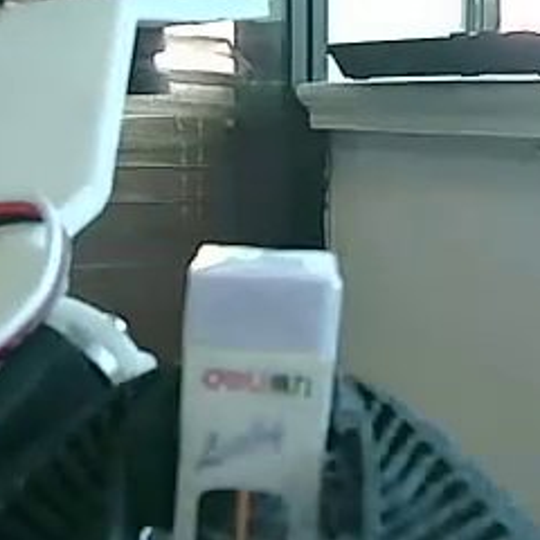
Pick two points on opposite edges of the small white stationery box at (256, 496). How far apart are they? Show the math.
True size: about 1.6 cm
Edge pixels: (177, 491), (320, 500)
Size in the image = sqrt((320 - 177)^2 + (500 - 491)^2) = 143 px
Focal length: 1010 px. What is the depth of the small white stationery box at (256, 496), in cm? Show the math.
Distance from the camera = focal length * true size / size in the image = 1010 * 1.6 / 143 = 11.3 cm
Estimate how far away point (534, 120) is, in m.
0.528
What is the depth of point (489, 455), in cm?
60.4
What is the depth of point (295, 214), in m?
0.710
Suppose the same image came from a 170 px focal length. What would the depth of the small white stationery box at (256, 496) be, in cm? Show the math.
Distance from the camera = focal length * true size / size in the image = 170 * 1.6 / 143 = 1.9 cm
